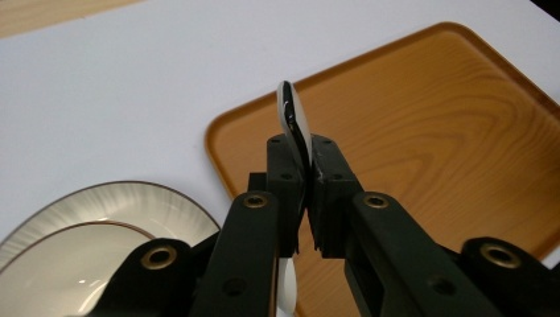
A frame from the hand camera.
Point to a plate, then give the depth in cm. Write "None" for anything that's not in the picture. [99, 223], 17.5 cm
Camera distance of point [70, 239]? 17.5 cm
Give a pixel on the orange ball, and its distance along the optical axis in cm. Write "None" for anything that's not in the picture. None
